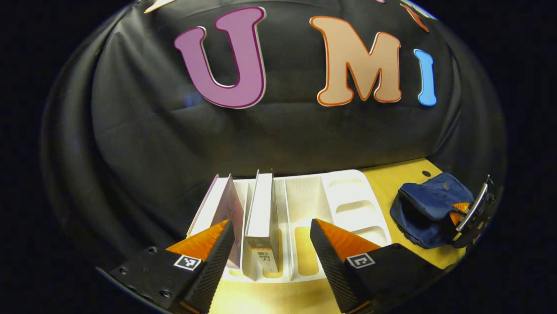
Q: Where along the depth axis is the wooden table located at x=400, y=181, counting from the camera (cm)?
A: Somewhere near 47.2 centimeters.
Q: Give the depth of the pinkish cover located at x=225, y=211 relative to the camera. Give it in cm.
A: 23.2 centimeters or so.
Q: Tell me how far into the scene the spot at pixel x=277, y=168 sits, measured from the camera. Give it in cm.
A: Roughly 52.9 centimeters.
Q: How far does the camera sit from the spot at pixel x=378, y=94 (cm)?
A: Close to 37.3 centimeters.
Q: how far away is the white bookshelf located at x=341, y=201 from the camera in this shot
Give it in cm.
A: The depth is 27.3 centimeters.
Q: Give me the depth of the white book located at x=262, y=211. Give it in cm.
A: Approximately 19.3 centimeters.
